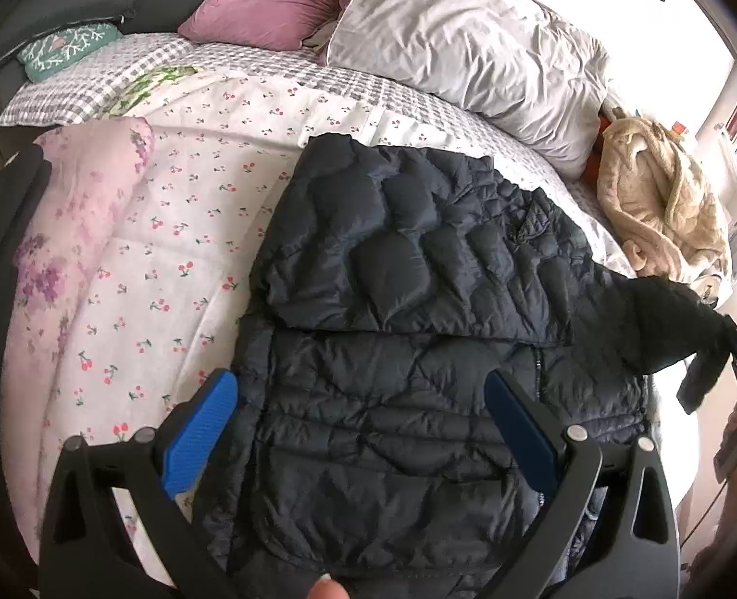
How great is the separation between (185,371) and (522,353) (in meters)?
0.295

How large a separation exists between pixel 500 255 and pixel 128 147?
40.7 centimetres

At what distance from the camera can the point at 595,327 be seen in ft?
1.092

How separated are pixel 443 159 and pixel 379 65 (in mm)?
330

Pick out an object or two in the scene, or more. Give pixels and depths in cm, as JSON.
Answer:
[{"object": "cherry-print bedspread", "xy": [179, 236], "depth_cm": 22.7}]

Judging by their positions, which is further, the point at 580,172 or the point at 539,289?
the point at 580,172

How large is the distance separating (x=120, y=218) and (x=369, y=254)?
25.3 cm

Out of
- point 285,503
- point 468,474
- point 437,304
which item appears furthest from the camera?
point 437,304

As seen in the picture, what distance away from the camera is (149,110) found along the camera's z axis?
26.2 centimetres

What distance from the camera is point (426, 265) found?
24.4 cm

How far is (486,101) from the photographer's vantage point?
1.723 ft

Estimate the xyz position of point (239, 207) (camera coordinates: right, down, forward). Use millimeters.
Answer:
(-128, -91, 263)

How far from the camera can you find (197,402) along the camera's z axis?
0.080 meters

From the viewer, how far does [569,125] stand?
1.786 feet

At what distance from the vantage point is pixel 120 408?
0.145 metres

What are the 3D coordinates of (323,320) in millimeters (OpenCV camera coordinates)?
(-32, 15, 210)

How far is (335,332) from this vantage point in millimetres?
212

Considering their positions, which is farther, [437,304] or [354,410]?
[437,304]
